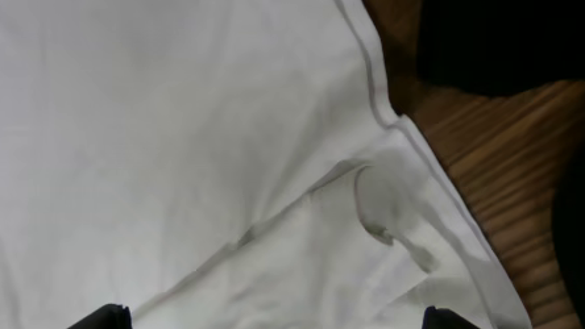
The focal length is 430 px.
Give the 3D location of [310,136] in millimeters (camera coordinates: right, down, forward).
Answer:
(8, -12, 187)

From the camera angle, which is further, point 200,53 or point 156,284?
point 156,284

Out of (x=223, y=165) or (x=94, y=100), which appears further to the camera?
(x=94, y=100)

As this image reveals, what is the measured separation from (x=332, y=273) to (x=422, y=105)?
0.090 meters

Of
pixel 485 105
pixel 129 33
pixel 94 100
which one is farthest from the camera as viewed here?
pixel 94 100

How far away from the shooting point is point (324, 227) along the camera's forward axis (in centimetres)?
19.9

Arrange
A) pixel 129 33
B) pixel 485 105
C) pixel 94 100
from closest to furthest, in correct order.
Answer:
1. pixel 485 105
2. pixel 129 33
3. pixel 94 100

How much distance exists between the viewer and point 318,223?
0.199m

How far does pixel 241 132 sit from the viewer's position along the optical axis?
200 millimetres

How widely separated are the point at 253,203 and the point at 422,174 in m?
0.082

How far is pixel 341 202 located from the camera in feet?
0.626

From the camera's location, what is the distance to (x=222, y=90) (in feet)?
0.645

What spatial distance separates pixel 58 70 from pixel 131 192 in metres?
0.080

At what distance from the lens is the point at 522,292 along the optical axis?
17.2 centimetres

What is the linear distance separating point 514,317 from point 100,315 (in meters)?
0.163

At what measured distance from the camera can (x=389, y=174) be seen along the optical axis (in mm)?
178

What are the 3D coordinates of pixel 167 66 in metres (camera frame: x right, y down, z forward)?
(-0.060, -0.047, 0.205)

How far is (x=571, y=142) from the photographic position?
14.8 centimetres

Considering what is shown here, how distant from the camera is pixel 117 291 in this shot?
0.282m

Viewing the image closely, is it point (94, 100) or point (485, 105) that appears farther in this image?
point (94, 100)

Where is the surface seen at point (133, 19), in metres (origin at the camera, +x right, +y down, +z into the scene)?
(-0.077, -0.070, 0.203)

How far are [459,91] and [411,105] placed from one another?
0.69 inches

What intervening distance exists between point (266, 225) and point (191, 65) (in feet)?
0.280
